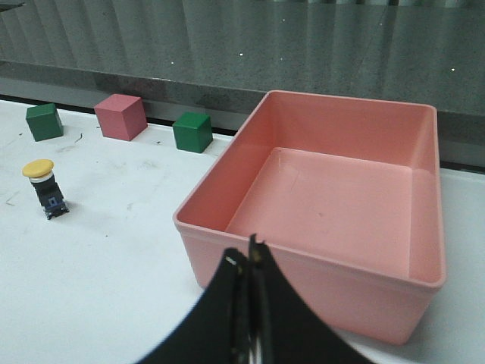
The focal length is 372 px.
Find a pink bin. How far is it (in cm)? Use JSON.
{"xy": [318, 285], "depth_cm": 33.4}
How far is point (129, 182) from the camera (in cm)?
58.7
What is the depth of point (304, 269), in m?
0.327
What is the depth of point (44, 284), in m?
0.436
